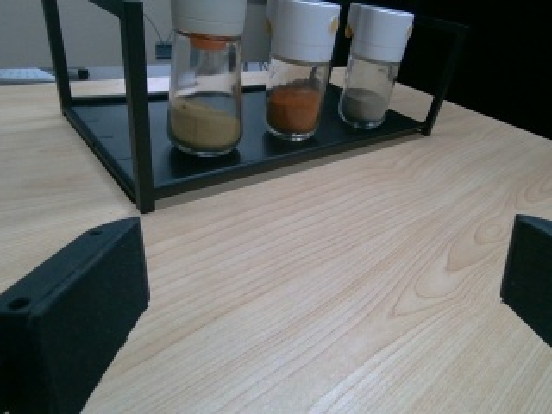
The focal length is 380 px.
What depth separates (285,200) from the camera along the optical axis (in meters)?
0.342

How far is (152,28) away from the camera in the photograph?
1557 mm

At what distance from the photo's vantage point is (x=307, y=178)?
382 millimetres

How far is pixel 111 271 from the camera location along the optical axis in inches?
3.06

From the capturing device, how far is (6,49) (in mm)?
1296

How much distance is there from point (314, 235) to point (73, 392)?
0.247m

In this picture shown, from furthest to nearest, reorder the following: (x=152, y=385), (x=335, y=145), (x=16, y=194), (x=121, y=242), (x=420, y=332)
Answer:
(x=335, y=145) → (x=16, y=194) → (x=420, y=332) → (x=152, y=385) → (x=121, y=242)

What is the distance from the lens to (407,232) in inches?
12.75

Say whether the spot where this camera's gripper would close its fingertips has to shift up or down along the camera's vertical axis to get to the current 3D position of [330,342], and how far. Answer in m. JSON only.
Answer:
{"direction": "down", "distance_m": 0.072}

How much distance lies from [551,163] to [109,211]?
0.560m

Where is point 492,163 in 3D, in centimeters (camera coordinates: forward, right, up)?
(48.1, 28.3, 5.8)

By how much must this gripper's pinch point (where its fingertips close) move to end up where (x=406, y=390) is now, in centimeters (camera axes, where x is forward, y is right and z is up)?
(8.6, 5.8, -9.1)

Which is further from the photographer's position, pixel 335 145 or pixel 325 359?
pixel 335 145

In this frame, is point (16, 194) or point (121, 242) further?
point (16, 194)

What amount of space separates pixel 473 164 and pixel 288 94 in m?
0.256

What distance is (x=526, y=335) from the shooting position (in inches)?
9.44

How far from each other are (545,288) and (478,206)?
334 millimetres

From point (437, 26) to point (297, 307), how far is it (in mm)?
410

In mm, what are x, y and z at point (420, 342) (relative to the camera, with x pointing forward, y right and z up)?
(227, 88, -83)

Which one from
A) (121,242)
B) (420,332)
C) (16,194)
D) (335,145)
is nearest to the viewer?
(121,242)

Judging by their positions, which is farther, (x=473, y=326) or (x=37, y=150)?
(x=37, y=150)

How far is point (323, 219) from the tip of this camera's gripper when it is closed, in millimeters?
212

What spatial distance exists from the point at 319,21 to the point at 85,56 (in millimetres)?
1415

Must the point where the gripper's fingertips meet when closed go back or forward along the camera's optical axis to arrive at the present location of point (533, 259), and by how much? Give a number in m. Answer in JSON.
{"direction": "back", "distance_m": 0.029}

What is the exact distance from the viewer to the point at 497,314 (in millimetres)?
252

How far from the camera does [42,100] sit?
1.484 ft

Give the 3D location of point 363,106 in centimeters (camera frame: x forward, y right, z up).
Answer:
(46.1, 10.8, 12.5)
